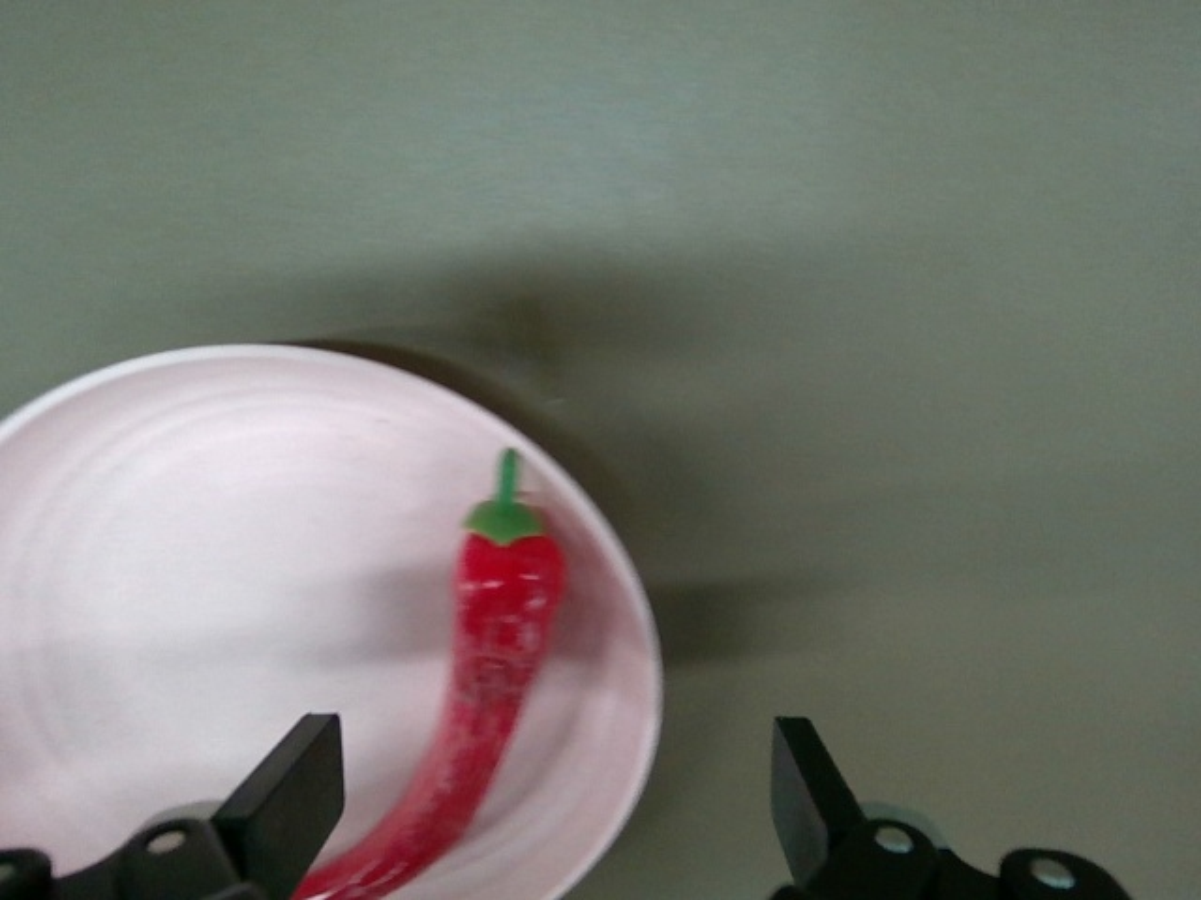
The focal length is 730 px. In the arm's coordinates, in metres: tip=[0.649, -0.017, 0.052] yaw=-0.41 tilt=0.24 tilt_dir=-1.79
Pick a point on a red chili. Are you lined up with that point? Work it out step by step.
Red chili: at (511, 567)
Where the gripper would land: (562, 616)
Error right in the picture: about -0.012 m
Error up in the picture: about 0.024 m
Picture right, in the arm's axes = (cos(yaw), sin(yaw)) = (cos(-0.41), sin(-0.41)) = (0.917, -0.399)
Picture up, in the arm's axes = (-sin(yaw), cos(yaw)) = (0.399, 0.917)
Move = error right * picture right + error up * picture up = -0.012 * (0.917, -0.399) + 0.024 * (0.399, 0.917) = (-0.001, 0.027) m
Goal = tip + move = (0.649, -0.017) + (-0.001, 0.027) = (0.648, 0.010) m
Distance to move = sqrt((-0.001)^2 + 0.027^2) = 0.027 m
Lined up (within 0.02 m)? 0.027 >= 0.02, so no
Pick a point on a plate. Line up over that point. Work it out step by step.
Plate: at (231, 533)
Where the gripper would land: (562, 616)
Error right in the picture: about -0.091 m
Error up in the picture: about 0.029 m
Picture right, in the arm's axes = (cos(yaw), sin(yaw)) = (cos(-0.41), sin(-0.41)) = (0.917, -0.399)
Picture up, in the arm's axes = (-sin(yaw), cos(yaw)) = (0.399, 0.917)
Move = error right * picture right + error up * picture up = -0.091 * (0.917, -0.399) + 0.029 * (0.399, 0.917) = (-0.072, 0.063) m
Goal = tip + move = (0.649, -0.017) + (-0.072, 0.063) = (0.577, 0.046) m
Distance to move = sqrt((-0.072)^2 + 0.063^2) = 0.096 m
Lined up before moving (within 0.02 m)? 0.096 >= 0.02, so no
